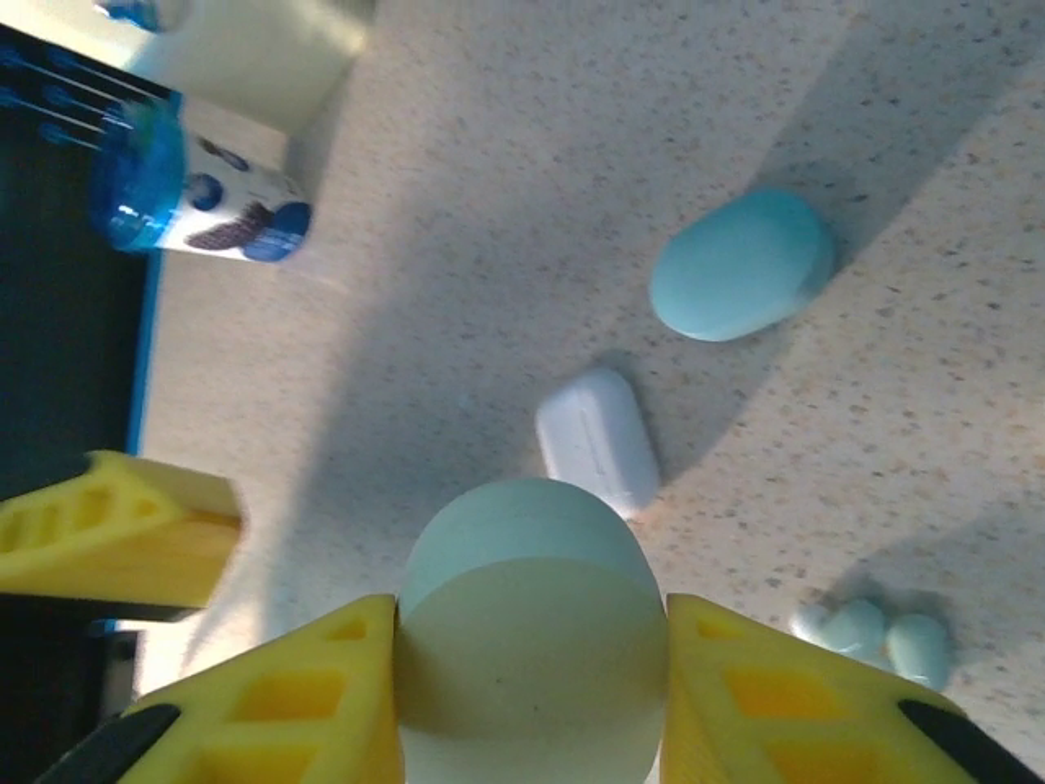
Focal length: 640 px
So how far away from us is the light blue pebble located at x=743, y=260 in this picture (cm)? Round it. 20 centimetres.
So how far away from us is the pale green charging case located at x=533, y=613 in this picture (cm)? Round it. 8 centimetres.
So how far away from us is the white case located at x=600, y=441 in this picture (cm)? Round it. 24 centimetres.
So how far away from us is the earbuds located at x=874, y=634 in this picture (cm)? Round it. 18 centimetres.
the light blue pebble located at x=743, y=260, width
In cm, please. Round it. 4 centimetres.
